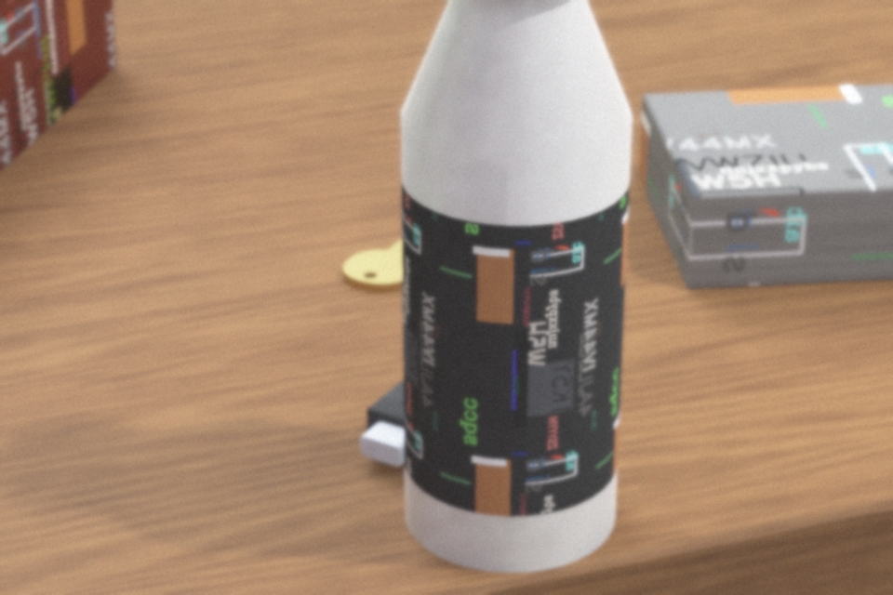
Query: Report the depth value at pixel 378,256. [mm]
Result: 630
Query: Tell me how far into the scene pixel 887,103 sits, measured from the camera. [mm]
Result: 663
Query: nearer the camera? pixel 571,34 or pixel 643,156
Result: pixel 571,34
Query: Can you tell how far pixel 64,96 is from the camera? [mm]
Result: 727
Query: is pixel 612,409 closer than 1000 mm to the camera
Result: yes
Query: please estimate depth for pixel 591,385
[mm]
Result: 480
